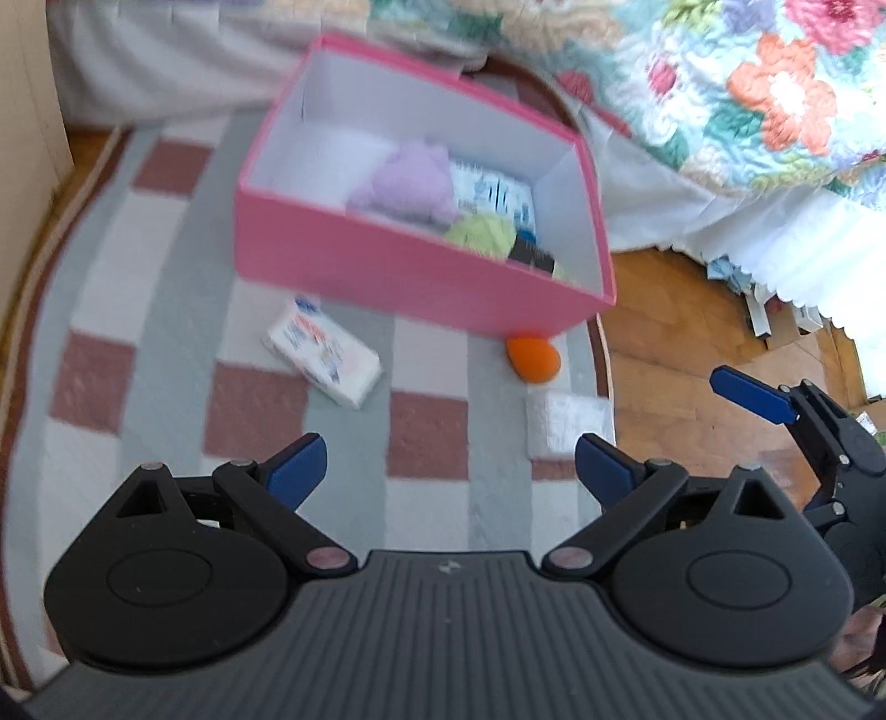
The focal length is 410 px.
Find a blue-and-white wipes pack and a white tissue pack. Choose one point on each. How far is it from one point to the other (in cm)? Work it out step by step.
Blue-and-white wipes pack: at (493, 194), depth ~ 41.6 cm
White tissue pack: at (324, 360), depth ~ 27.9 cm
Difference across the image ~ 21.6 cm
Depth difference = 41.6 - 27.9 = 13.7 cm
Total distance = sqrt(difference across the image**2 + depth difference**2) = sqrt(21.6**2 + 13.7**2) = 25.6 cm
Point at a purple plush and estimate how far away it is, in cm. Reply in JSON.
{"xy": [410, 183], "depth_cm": 35.0}
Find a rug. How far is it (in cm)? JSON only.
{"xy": [139, 333], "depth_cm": 24.0}
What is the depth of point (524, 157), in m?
0.413
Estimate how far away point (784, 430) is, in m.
0.677
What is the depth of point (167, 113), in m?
0.290
